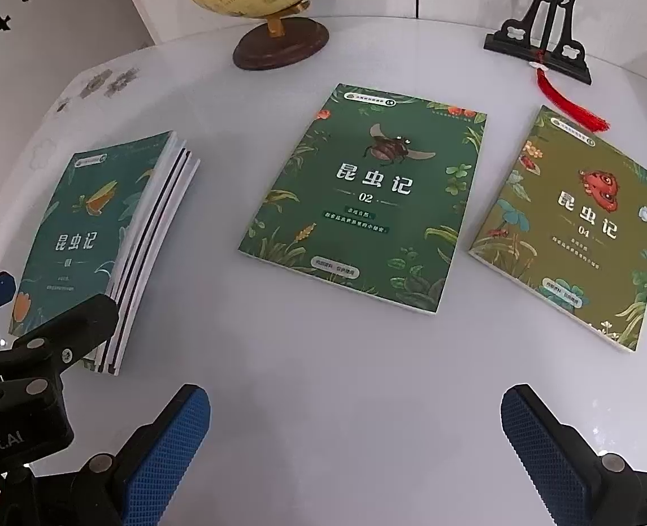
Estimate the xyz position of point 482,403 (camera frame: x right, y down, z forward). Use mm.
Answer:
(108, 95, 205)

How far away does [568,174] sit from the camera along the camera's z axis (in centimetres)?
26.3

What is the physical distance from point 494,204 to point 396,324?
13.1 centimetres

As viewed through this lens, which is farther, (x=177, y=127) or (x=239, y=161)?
(x=177, y=127)

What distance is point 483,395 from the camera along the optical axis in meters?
0.21

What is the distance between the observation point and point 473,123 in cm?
30.2

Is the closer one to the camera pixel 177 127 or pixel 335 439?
pixel 335 439

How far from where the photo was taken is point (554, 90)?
31.1 cm

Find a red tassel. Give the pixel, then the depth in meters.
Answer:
(568,99), 0.312 meters

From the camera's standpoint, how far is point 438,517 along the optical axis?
6.98 inches

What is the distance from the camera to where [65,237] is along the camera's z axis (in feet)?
0.91

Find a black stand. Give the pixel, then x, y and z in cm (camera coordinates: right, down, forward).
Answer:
(547,21), at (26.8, -31.2, 28.8)

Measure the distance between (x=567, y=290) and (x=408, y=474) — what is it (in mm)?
182

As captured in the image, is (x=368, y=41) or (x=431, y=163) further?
(x=368, y=41)

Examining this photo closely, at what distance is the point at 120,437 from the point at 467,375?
0.29m

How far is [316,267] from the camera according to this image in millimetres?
265

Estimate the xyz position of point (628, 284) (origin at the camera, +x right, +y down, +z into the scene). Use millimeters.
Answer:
(255, 13, 209)

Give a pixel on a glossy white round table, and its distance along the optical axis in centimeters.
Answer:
(348, 368), 23.2 centimeters

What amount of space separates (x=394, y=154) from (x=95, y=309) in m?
0.27

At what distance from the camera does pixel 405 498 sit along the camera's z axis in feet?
0.62
